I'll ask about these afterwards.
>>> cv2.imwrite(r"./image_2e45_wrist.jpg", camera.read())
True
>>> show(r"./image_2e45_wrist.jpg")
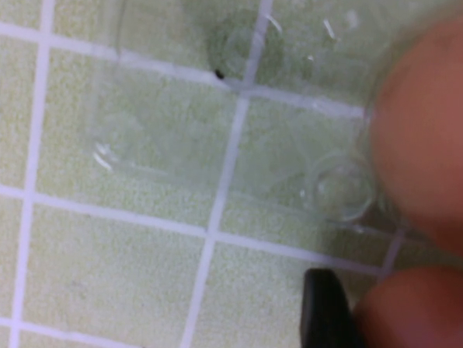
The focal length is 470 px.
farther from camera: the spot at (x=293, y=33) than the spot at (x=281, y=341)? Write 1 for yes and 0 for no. 0
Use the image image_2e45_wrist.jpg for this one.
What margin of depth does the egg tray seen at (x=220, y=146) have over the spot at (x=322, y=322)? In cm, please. 3.1 centimetres behind.
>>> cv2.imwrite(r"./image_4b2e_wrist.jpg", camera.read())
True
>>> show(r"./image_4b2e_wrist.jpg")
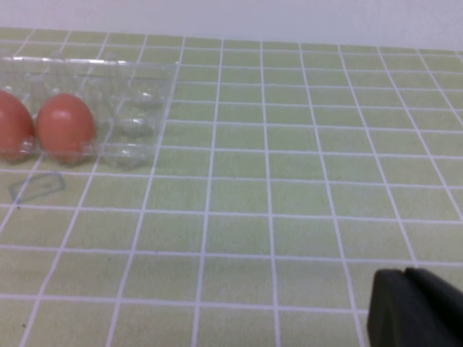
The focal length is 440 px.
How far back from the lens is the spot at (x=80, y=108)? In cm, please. Approximately 35.2 centimetres.
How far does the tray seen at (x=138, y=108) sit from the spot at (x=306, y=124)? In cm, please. Best guess: 16.3 centimetres.
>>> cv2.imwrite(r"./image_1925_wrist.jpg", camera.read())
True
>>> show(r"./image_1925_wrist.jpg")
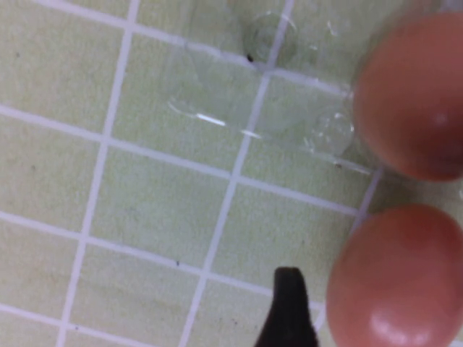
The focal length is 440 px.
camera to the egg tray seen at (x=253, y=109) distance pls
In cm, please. Roughly 15.4 centimetres from the viewpoint.
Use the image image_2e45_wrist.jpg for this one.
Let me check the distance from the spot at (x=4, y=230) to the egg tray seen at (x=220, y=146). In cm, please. 6.3 centimetres or so.
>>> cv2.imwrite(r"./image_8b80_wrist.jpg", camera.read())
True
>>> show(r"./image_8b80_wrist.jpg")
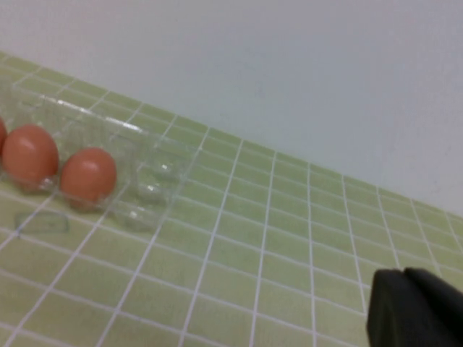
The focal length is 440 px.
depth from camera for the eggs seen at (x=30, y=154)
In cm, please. Approximately 34.9 centimetres.
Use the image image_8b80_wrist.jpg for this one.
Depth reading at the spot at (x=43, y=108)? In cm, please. Roughly 48.5 centimetres from the viewpoint.
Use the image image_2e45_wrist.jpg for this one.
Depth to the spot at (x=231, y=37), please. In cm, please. The depth is 11.0 centimetres.
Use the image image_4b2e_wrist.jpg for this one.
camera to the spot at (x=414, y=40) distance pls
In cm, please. Looks like 55.4 centimetres.
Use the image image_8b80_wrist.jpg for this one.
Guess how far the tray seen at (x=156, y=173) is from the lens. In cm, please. About 44.9 centimetres from the camera.
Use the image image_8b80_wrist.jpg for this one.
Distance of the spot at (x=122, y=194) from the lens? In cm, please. I'd estimate 40.1 centimetres.
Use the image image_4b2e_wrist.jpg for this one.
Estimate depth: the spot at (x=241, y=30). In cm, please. Approximately 55.4 centimetres.
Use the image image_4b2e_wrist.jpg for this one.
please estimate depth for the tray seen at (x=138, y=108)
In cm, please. Maybe 42.5 centimetres.
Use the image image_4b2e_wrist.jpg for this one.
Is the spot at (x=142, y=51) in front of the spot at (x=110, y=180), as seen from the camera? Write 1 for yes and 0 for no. 0
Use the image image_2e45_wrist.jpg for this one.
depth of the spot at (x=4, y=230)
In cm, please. 12.8 centimetres from the camera.
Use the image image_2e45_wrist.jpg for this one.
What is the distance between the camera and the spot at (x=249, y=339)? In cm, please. 13.8 centimetres or so.
